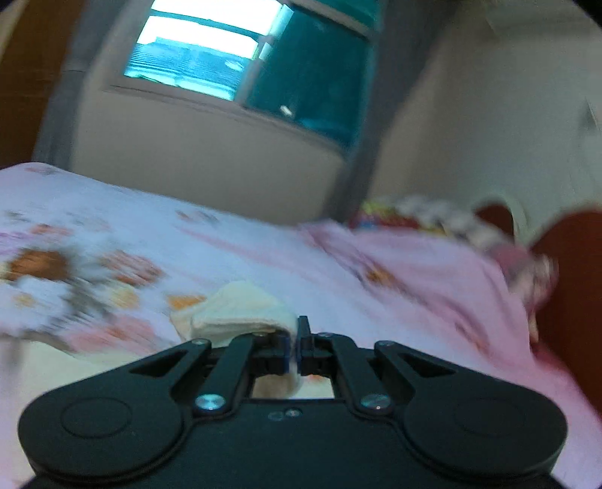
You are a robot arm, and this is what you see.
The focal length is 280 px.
The surface at (327, 226) farther than the surface at (78, 254) by? Measure in inches. Answer in JSON. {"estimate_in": 22.3}
Out of the surface at (390, 345) and the surface at (455, 48), which one is the farther away? Answer in JSON. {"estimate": "surface at (455, 48)"}
Tell me how far into the scene the surface at (161, 324) sits, measured from the camera. Measure in inches. Answer in JSON. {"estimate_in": 12.3}
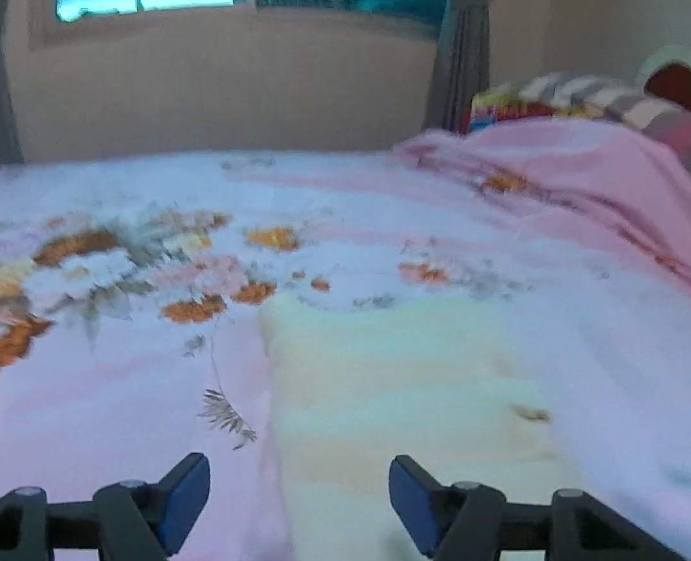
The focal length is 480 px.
The surface at (420, 58) farther than the surface at (114, 46) by? Measure in inches. Answer in JSON. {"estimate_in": 10.1}
Out of the surface at (442, 44) and the surface at (174, 315), which one is the farther away? Answer in JSON. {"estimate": "surface at (442, 44)"}
Tell me how far into the scene the surface at (295, 124) sits, measured from the camera. Measure in inches. Answer in JSON. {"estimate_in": 70.0}
